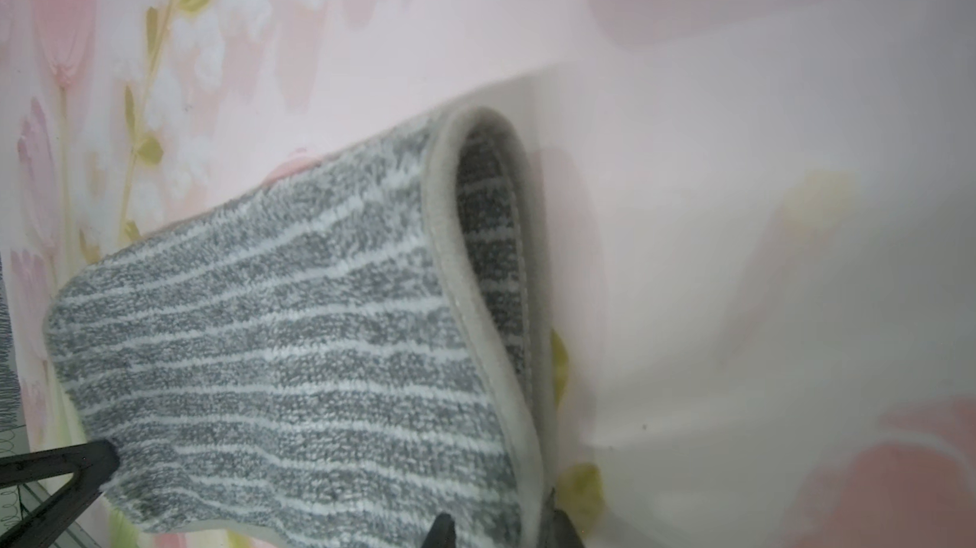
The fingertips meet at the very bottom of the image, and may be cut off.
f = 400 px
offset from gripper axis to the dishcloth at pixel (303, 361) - 64 mm left, 16 mm up
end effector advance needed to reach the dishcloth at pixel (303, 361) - 46 mm
